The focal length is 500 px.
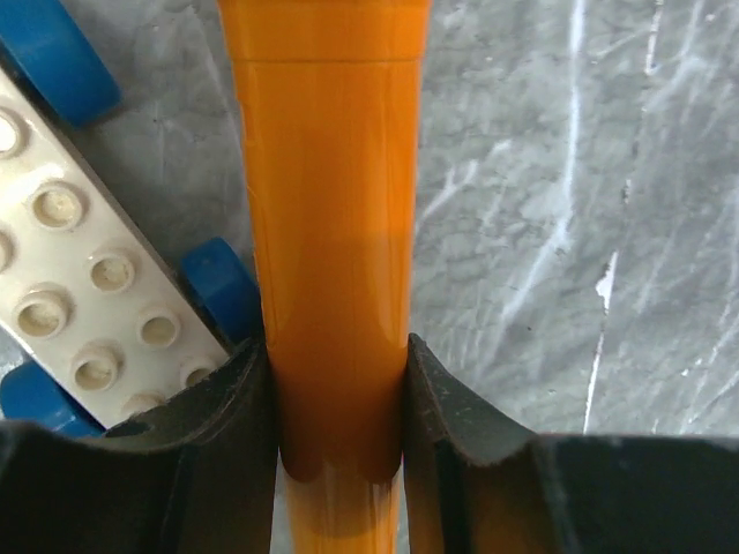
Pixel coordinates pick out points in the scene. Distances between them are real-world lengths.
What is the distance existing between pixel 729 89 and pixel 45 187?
25.6cm

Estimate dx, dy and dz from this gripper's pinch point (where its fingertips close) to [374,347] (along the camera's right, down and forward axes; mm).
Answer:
(8, -4, -48)

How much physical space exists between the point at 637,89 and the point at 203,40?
6.32 inches

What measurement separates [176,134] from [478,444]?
107mm

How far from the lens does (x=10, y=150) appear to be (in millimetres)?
89

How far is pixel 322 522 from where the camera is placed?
0.405ft

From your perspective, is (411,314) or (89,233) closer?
(89,233)

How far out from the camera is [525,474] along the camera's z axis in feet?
0.131

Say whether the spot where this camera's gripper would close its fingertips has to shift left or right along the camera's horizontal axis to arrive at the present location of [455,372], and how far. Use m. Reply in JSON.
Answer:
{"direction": "right", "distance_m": 0.039}

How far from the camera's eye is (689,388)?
265 millimetres

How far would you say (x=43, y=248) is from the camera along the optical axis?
97mm

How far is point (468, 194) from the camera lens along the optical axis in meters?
0.172

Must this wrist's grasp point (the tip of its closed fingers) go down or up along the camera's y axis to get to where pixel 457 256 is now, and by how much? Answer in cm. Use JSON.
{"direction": "up", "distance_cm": 2.6}

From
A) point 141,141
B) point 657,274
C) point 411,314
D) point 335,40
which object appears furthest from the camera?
point 657,274

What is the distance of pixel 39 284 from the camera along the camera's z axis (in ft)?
0.322

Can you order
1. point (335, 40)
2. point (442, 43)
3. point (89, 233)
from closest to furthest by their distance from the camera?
point (335, 40) < point (89, 233) < point (442, 43)

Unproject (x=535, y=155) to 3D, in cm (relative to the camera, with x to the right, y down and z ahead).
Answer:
(6.0, -4.4, 17.9)

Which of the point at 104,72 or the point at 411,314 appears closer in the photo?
the point at 104,72

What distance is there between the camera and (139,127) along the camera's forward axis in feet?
0.408

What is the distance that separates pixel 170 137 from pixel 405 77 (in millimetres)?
74

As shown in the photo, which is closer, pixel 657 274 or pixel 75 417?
pixel 75 417

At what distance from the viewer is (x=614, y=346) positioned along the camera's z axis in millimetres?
228

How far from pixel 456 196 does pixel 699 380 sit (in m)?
0.196

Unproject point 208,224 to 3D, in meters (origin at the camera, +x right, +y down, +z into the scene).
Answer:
(-0.045, -0.015, 0.138)

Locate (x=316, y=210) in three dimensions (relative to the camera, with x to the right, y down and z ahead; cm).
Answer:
(-0.9, -1.1, 8.5)

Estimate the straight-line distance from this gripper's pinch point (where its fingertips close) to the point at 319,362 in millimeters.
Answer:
49
